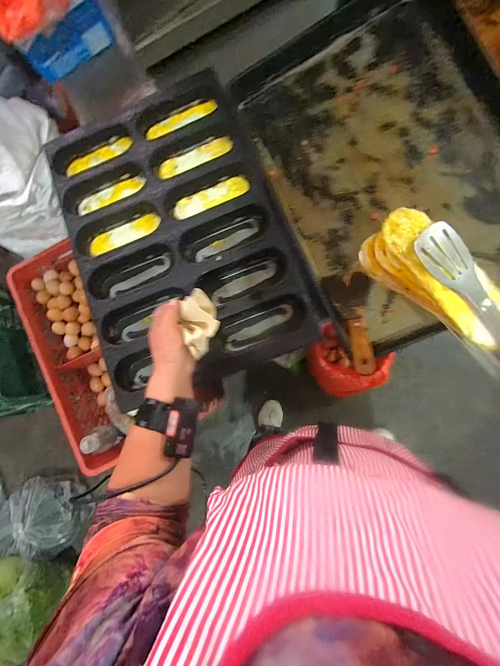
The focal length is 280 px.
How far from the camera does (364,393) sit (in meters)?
1.241

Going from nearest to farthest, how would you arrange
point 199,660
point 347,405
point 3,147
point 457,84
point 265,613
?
1. point 199,660
2. point 265,613
3. point 457,84
4. point 3,147
5. point 347,405

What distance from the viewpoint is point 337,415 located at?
1264 millimetres

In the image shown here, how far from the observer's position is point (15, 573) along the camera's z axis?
106.2 cm

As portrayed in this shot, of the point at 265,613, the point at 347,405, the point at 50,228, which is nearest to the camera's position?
the point at 265,613

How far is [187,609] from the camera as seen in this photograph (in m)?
0.155

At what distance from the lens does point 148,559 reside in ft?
0.748

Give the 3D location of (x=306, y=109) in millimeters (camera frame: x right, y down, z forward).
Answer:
(112, -447, 560)

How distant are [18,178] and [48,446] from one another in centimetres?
116.8

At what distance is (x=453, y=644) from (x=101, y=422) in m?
0.939

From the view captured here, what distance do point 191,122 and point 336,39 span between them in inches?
12.65

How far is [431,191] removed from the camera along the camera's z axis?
1.679ft

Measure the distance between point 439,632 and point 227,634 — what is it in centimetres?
11.5

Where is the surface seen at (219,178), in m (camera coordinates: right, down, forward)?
(-0.063, -0.319, 0.579)

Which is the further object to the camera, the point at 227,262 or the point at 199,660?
the point at 227,262

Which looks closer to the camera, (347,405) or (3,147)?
(3,147)

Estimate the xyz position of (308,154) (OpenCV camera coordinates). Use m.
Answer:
(0.119, -0.359, 0.565)

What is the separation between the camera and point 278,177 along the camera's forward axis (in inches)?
22.38

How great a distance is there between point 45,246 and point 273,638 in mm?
1028

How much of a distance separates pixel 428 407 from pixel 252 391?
75.8 centimetres

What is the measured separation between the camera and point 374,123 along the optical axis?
534 mm

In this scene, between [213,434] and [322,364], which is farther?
[213,434]

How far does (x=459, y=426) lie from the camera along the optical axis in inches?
44.98
